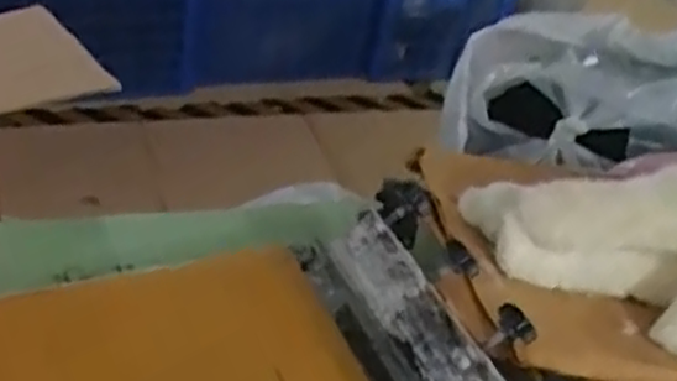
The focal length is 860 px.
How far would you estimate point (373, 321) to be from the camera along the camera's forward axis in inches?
29.62

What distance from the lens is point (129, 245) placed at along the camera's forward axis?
90.0 centimetres

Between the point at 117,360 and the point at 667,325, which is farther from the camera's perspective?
the point at 667,325

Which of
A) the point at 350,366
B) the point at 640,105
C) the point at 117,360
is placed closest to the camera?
the point at 117,360

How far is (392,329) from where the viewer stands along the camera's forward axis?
0.735m

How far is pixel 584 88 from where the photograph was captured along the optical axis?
1279 mm

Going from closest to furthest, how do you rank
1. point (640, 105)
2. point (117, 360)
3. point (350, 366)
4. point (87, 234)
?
point (117, 360) → point (350, 366) → point (87, 234) → point (640, 105)

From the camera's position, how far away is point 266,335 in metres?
0.756

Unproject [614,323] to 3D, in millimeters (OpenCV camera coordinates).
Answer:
(243, 118, 787)

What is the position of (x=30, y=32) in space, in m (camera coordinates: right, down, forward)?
(-0.433, -0.222, 1.171)

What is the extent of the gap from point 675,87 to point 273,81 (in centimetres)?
145.9

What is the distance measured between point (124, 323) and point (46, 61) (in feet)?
2.083

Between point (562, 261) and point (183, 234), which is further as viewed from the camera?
point (183, 234)

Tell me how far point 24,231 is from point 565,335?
55.3cm

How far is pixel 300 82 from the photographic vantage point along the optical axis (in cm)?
255.9

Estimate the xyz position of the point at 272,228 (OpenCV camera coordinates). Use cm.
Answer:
(-7.6, 4.3, 98.1)

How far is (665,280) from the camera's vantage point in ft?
2.772

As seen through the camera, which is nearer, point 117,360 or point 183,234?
point 117,360

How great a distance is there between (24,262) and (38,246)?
23mm

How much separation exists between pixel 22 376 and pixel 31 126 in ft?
5.601

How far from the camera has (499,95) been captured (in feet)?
4.306

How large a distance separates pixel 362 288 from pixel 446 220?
0.129 meters

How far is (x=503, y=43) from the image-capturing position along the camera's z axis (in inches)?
56.42
